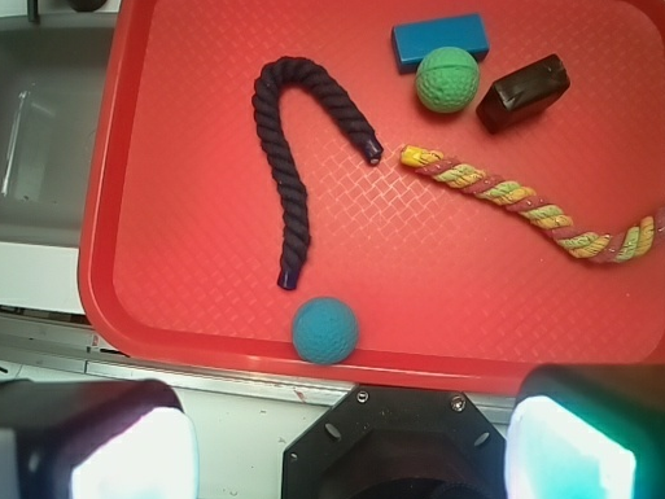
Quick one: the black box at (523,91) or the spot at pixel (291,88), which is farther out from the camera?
Between the black box at (523,91) and the spot at pixel (291,88), the one that lies farther from the camera is the spot at pixel (291,88).
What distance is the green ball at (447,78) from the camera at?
The photo places the green ball at (447,78) at a depth of 25.1 centimeters.
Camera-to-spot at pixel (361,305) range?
The camera is separated from the spot at pixel (361,305) by 26.3 centimeters.
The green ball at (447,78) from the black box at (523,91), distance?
The real-world distance between the green ball at (447,78) and the black box at (523,91) is approximately 4.4 centimeters.
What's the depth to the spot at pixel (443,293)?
The spot at pixel (443,293) appears at a camera distance of 26.2 centimeters.
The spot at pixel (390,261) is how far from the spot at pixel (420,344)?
Taking depth into account, the spot at pixel (420,344) and the spot at pixel (390,261) are 5.4 centimeters apart.
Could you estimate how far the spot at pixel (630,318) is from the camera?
The distance from the camera to the spot at pixel (630,318) is 25.7 centimeters.
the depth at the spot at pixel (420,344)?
In camera coordinates, the spot at pixel (420,344) has a depth of 25.9 centimeters.
